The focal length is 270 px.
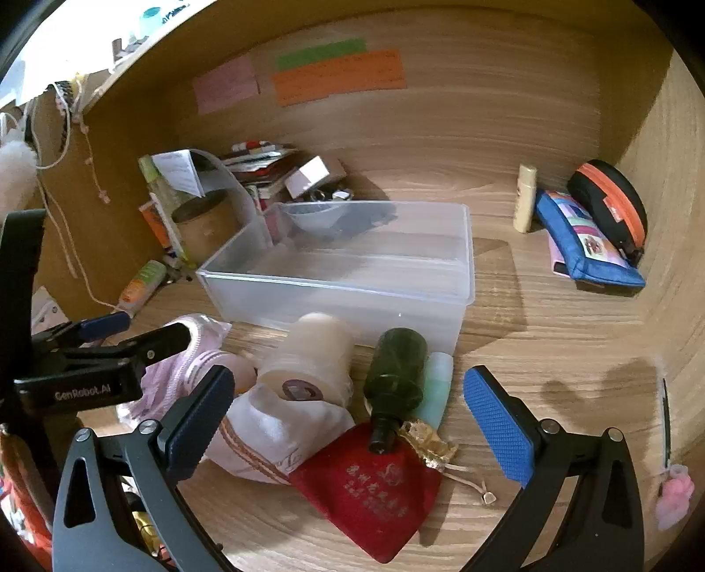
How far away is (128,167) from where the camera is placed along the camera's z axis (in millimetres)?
334

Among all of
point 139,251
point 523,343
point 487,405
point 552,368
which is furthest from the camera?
point 139,251

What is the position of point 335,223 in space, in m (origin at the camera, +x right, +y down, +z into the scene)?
(-0.015, -0.094, 0.351)

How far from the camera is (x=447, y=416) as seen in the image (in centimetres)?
17.9

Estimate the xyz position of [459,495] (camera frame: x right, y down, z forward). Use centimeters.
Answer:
(7.4, 13.1, 13.2)

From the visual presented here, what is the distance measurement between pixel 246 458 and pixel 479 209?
0.439 m

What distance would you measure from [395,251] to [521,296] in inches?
6.58

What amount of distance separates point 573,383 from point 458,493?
0.136 meters

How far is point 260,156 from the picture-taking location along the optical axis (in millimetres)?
349

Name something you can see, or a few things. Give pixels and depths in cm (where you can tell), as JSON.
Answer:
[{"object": "cream tube", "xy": [526, 197], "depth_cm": 29.9}, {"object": "cream jar", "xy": [313, 357], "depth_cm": 17.0}, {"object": "white cloth bag", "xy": [273, 436], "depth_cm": 12.1}, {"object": "red pouch", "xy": [370, 489], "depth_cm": 12.4}, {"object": "mint tube", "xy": [436, 386], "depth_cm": 18.7}, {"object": "blue pouch", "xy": [581, 237]}]

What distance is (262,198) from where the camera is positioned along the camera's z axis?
369 millimetres

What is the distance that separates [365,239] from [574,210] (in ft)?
0.950

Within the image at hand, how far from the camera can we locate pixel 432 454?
15.0 cm

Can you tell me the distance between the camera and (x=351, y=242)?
36.5 centimetres

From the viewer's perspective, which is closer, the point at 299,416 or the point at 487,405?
the point at 487,405

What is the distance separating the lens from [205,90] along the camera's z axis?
35.0 cm

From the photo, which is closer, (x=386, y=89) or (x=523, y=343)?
(x=523, y=343)

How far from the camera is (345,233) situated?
0.358 m
